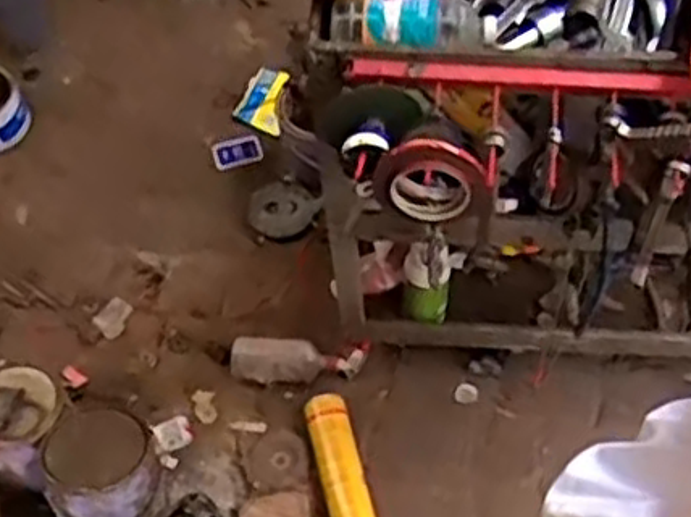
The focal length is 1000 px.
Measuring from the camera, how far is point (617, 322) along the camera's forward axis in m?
1.581

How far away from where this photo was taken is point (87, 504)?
4.573 ft

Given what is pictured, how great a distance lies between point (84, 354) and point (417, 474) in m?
0.587

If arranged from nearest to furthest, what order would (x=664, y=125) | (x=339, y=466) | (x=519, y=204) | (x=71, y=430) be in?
(x=664, y=125) → (x=519, y=204) → (x=71, y=430) → (x=339, y=466)

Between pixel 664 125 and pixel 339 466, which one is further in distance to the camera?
pixel 339 466

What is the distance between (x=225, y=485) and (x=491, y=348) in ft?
1.530

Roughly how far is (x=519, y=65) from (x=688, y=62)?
0.541 ft

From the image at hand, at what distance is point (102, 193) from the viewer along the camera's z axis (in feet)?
6.104

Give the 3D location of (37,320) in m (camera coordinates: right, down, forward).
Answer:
(-0.517, 0.106, 1.711)

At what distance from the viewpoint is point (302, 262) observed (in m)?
1.733

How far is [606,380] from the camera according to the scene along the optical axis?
1.581 m

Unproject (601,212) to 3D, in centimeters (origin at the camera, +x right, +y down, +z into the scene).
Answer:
(30.1, -5.4, 117.3)

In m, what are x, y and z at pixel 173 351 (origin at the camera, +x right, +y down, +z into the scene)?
(-0.285, 0.155, 1.679)

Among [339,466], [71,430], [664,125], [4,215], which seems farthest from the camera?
[4,215]

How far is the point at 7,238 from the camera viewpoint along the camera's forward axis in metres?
1.822

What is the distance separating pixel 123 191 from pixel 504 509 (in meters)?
0.887

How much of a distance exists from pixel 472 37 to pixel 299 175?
78.4cm

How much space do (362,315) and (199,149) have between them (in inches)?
21.32

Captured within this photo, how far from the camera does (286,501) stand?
1510 millimetres

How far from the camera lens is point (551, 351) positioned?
1555 mm

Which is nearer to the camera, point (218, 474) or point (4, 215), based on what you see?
point (218, 474)

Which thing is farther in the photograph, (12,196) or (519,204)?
(12,196)

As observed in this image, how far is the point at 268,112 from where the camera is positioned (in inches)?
73.81
